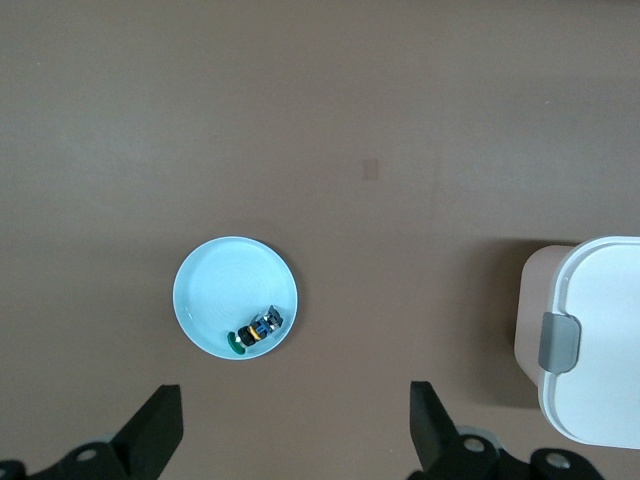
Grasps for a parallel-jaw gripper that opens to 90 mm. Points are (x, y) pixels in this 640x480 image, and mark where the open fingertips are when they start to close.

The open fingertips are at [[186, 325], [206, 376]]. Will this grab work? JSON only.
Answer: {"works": false, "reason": "finger_hits_object"}

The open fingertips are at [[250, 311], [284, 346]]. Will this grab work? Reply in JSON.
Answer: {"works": true}

